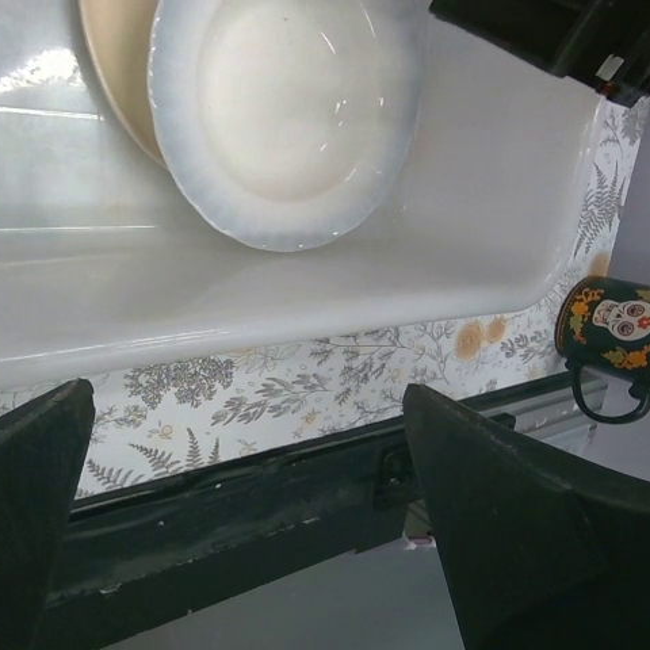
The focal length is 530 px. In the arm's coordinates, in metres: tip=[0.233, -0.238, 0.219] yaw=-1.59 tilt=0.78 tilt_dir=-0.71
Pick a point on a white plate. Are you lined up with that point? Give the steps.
White plate: at (285, 100)
Where the gripper would land if lowered vertically: (141, 322)
Error right in the image ≈ 0.136 m
Error up in the image ≈ 0.101 m
Image right, in the arm's axes = (cos(yaw), sin(yaw)) = (cos(-1.59), sin(-1.59)) = (-0.019, -1.000)
Image up, in the arm's axes = (-sin(yaw), cos(yaw)) = (1.000, -0.019)
Move = error right * image right + error up * image up = 0.136 * (-0.019, -1.000) + 0.101 * (1.000, -0.019) = (0.098, -0.138) m
Target = tip + move = (0.233, -0.238) + (0.098, -0.138) = (0.331, -0.376) m
Length of the move = sqrt(0.098^2 + (-0.138)^2) = 0.169 m
Lined up (within 0.02 m)? 0.169 >= 0.02, so no
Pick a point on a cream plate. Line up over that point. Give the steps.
Cream plate: at (117, 26)
Where the gripper would land if lowered vertically: (141, 322)
Error right in the image ≈ 0.031 m (measured parallel to the ground, though from here the point appears left of the landing spot)
Error up in the image ≈ 0.131 m
Image right, in the arm's axes = (cos(yaw), sin(yaw)) = (cos(-1.59), sin(-1.59)) = (-0.019, -1.000)
Image up, in the arm's axes = (-sin(yaw), cos(yaw)) = (1.000, -0.019)
Move = error right * image right + error up * image up = 0.031 * (-0.019, -1.000) + 0.131 * (1.000, -0.019) = (0.130, -0.033) m
Target = tip + move = (0.233, -0.238) + (0.130, -0.033) = (0.363, -0.271) m
Length of the move = sqrt(0.130^2 + (-0.033)^2) = 0.134 m
Already lined up (within 0.02 m)? 0.134 >= 0.02, so no
